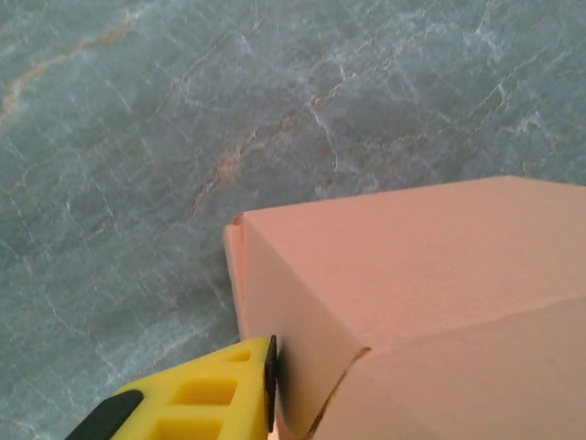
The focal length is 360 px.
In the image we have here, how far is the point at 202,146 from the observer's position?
0.643ft

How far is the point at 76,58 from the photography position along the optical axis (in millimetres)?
193

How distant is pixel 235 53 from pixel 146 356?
0.565 feet

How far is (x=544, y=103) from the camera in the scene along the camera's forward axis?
0.25 m

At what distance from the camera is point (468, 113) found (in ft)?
0.78

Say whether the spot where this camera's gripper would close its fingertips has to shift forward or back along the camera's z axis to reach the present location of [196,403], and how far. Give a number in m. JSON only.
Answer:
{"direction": "back", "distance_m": 0.022}

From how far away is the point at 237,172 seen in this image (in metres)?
0.20

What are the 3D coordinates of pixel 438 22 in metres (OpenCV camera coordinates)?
(0.105, -0.139, 0.250)

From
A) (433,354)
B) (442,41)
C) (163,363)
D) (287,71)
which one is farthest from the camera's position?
(442,41)

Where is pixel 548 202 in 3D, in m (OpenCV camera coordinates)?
(0.097, -0.007, 0.133)

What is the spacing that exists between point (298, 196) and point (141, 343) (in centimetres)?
10.8

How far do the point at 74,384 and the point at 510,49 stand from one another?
0.34m

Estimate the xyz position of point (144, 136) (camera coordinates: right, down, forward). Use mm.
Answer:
(-77, -45, 191)

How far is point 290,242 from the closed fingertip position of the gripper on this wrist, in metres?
0.03

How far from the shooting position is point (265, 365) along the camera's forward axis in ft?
0.25

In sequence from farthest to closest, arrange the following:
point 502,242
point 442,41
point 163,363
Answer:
point 442,41 > point 163,363 > point 502,242

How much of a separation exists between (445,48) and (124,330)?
0.26 metres

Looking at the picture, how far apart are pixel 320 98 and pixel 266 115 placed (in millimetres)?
36

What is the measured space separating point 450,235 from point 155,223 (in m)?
0.14

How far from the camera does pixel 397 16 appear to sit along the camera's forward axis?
24.4 cm

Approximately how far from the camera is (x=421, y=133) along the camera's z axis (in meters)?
0.23

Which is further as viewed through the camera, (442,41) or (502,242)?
(442,41)

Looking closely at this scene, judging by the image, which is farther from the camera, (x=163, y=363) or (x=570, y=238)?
(x=163, y=363)

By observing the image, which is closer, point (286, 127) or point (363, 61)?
point (286, 127)

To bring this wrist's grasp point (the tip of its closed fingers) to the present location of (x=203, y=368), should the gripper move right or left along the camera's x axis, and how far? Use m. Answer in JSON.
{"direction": "left", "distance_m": 0.018}

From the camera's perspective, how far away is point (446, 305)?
7.0 cm

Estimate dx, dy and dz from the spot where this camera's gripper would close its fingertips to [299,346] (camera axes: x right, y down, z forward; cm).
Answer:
(0.1, -0.5, -0.8)
